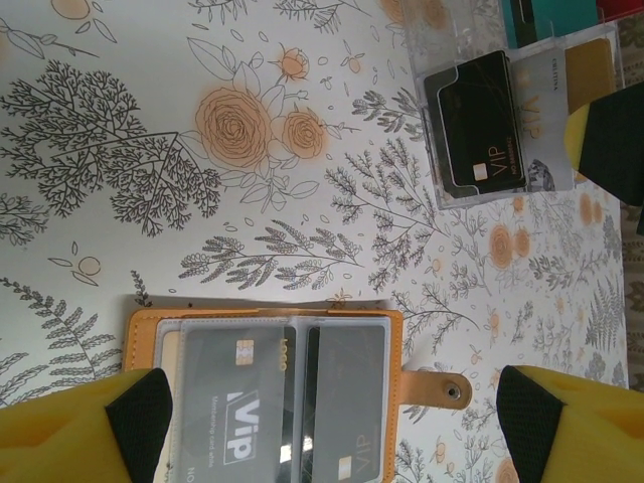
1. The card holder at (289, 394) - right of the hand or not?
no
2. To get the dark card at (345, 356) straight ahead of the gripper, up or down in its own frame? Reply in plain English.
For pointing at the dark card at (345, 356), the required vertical shift in the gripper's frame is down.
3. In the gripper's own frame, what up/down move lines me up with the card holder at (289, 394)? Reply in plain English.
The gripper's vertical error to the card holder at (289, 394), expressed in its own frame, is 78 mm down.
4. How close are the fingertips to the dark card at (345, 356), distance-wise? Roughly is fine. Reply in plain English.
Looks like 122 mm.
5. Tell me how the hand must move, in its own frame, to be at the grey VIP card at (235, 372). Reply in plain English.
It's 42 mm to the left, 57 mm down and 62 mm forward.
